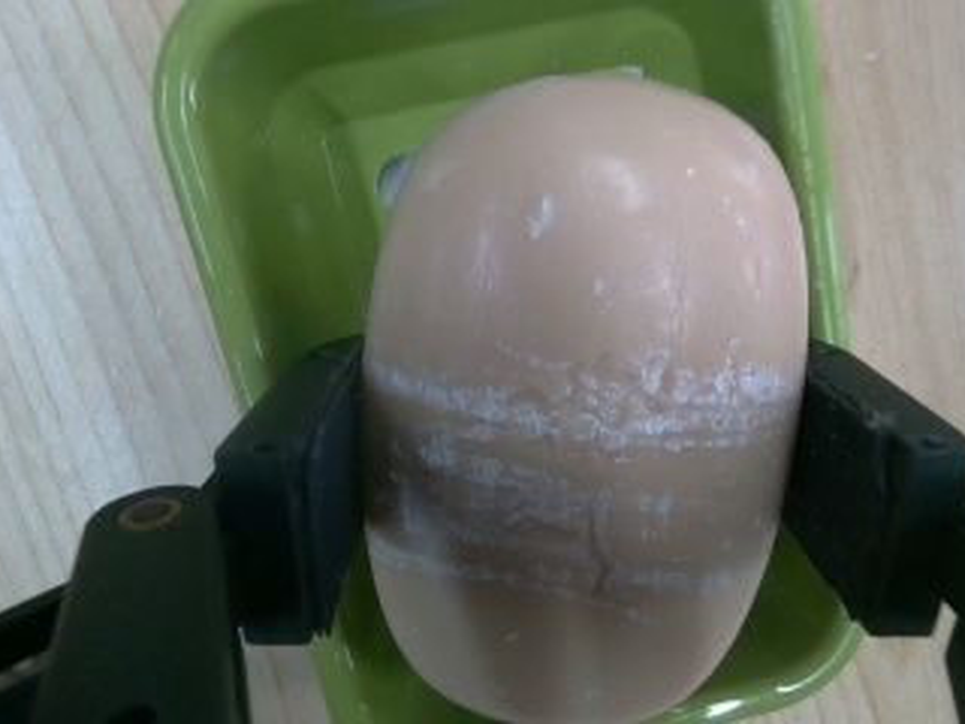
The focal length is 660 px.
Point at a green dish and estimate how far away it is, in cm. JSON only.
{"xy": [312, 85], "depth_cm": 11.1}
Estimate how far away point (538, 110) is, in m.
0.074
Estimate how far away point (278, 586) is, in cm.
7.0
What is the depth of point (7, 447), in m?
0.127
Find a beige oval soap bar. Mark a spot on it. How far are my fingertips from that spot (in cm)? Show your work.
Where the fingertips would meet: at (581, 399), depth: about 11.2 cm
Beige oval soap bar: at (586, 363), depth: about 7.2 cm
Ahead = object depth - fingertip depth = 7.2 - 11.2 = -4.0 cm
Right of the fingertips: about -0.3 cm
Down from the fingertips: about -0.6 cm
Total distance = sqrt(ahead^2 + right^2 + down^2) = sqrt((-4.0)^2 + (-0.3)^2 + (-0.6)^2) = 4.1 cm
